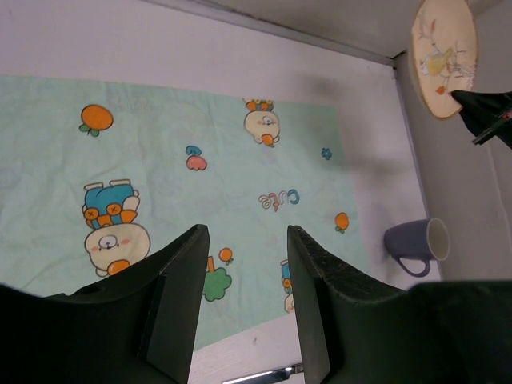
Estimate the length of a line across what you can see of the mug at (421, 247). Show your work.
True size ≈ 11.3 cm
Edges: (390, 254), (448, 242)
Size in pixels = √((448 - 390)² + (254 - 242)²) = 59 px
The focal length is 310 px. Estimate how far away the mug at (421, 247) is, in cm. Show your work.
Depth = focal length · true size / size in pixels = 310 · 11.3 / 59 = 59.4 cm
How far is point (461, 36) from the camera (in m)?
0.523
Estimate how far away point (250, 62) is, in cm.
54.5
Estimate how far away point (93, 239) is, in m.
0.359
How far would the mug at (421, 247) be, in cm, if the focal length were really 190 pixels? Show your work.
Depth = focal length · true size / size in pixels = 190 · 11.3 / 59 = 36.4 cm
